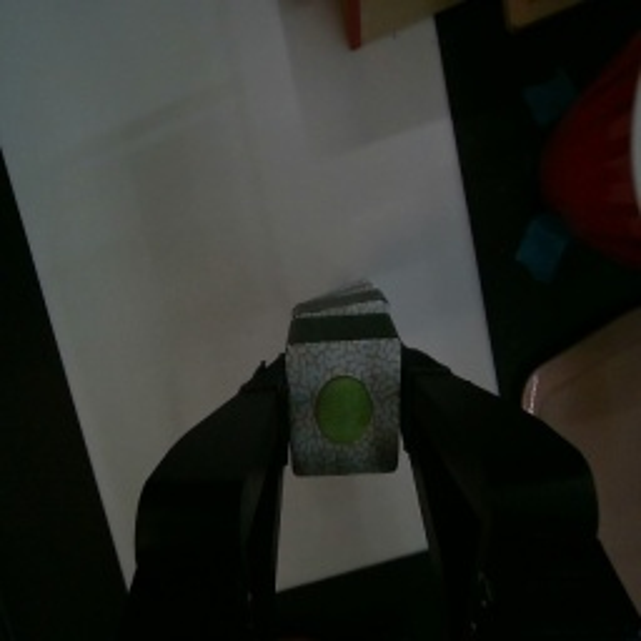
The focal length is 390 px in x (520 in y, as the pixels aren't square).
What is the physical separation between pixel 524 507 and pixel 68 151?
30.1 cm

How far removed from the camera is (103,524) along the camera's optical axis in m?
0.289

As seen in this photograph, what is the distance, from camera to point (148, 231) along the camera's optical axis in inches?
10.28

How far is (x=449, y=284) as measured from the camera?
251mm

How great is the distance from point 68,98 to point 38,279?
0.310 feet

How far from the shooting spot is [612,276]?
0.795 feet

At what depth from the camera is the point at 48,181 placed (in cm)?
26.3

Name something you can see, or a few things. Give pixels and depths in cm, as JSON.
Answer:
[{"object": "sushi roll", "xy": [349, 416], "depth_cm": 11.8}, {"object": "white board", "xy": [201, 226], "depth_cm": 25.8}]

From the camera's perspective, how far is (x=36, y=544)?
11.58 inches

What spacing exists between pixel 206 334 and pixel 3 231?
5.95 inches

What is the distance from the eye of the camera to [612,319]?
245 mm

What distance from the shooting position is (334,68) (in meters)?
0.240

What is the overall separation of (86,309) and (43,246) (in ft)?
0.141

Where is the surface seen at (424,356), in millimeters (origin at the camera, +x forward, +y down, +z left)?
(125, 8, -32)

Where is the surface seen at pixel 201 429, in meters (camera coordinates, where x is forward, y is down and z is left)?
(0.092, 0.019, 0.029)

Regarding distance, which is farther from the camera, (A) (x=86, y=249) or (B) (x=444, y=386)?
(A) (x=86, y=249)
